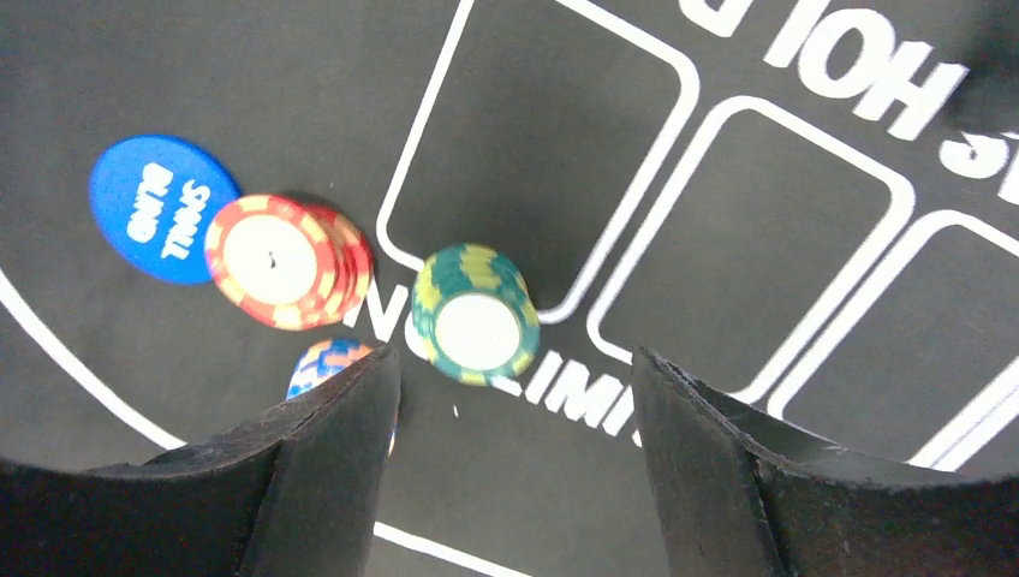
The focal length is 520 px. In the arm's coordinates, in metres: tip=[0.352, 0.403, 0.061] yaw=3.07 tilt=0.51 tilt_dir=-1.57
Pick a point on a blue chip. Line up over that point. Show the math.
Blue chip: pixel (160, 185)
Spot straight below the gripper: (516, 348)
Error right in the image: about -0.113 m
Error up in the image: about 0.053 m
Image right, in the arm's axes = (cos(yaw), sin(yaw)) = (cos(3.07), sin(3.07)) = (-0.997, 0.072)
Image up, in the arm's axes = (-sin(yaw), cos(yaw)) = (-0.072, -0.997)
Move = error right * image right + error up * image up = -0.113 * (-0.997, 0.072) + 0.053 * (-0.072, -0.997) = (0.109, -0.061) m
Target = tip + move = (0.352, 0.403) + (0.109, -0.061) = (0.461, 0.342) m
Distance to move = sqrt(0.109^2 + (-0.061)^2) = 0.125 m
Lined up before moving (within 0.02 m)? 0.125 >= 0.02, so no
